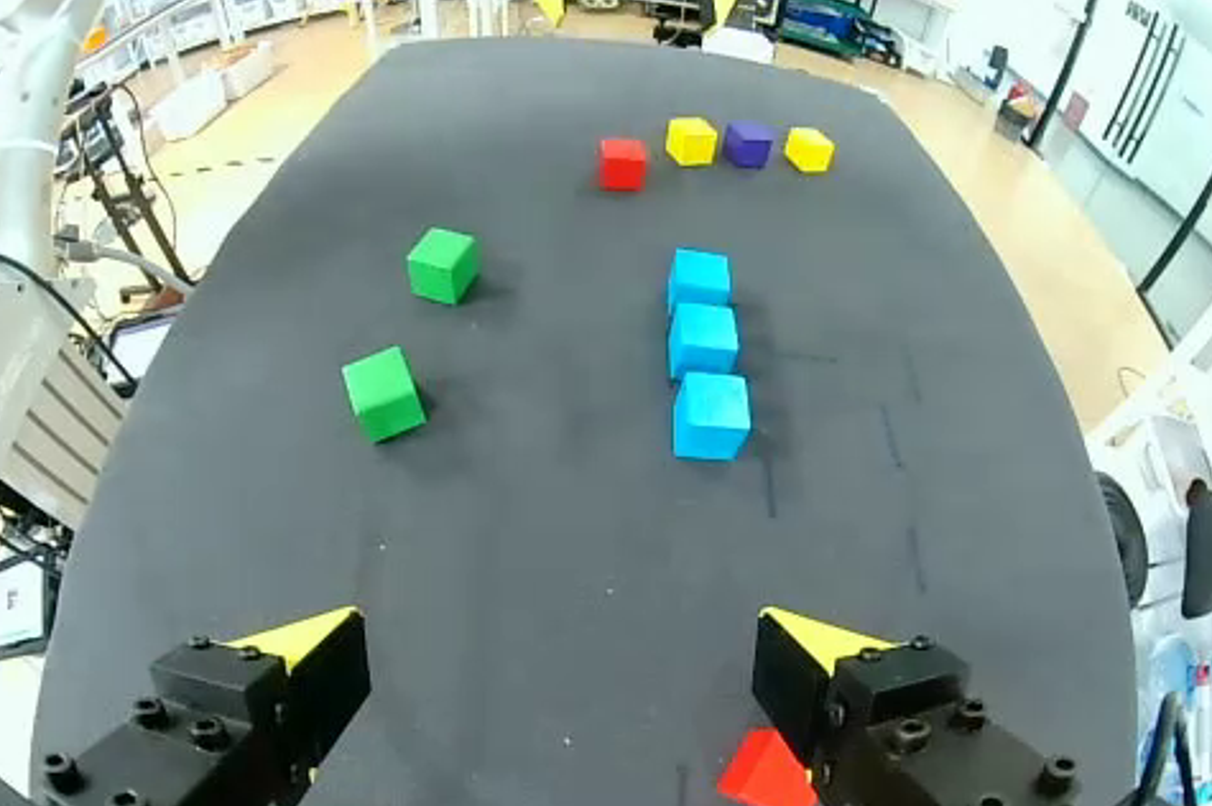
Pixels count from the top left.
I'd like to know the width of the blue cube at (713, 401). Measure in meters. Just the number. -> 0.034
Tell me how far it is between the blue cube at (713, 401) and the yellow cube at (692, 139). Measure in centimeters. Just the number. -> 26.4
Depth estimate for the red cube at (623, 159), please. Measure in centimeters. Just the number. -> 35.2
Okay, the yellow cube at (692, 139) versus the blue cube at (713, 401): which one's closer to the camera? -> blue cube
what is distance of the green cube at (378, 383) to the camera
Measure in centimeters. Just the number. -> 23.8
